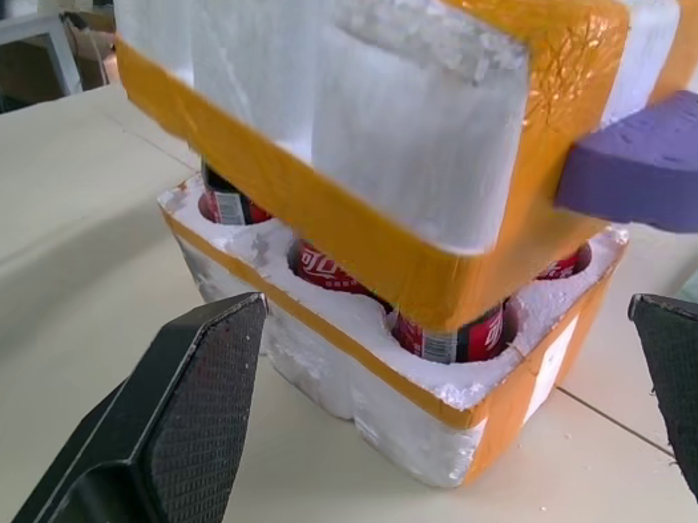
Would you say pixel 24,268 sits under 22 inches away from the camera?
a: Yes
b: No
a
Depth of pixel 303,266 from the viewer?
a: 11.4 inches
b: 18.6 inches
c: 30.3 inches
a
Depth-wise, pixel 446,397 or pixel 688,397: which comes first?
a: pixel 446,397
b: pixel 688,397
b
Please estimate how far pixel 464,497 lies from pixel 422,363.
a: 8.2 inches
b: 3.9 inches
b
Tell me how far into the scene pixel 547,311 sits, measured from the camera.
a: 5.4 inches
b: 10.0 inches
b
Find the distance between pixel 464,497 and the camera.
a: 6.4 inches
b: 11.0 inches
b
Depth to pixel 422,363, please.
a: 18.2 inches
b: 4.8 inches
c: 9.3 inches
c
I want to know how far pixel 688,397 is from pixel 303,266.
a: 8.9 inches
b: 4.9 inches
a
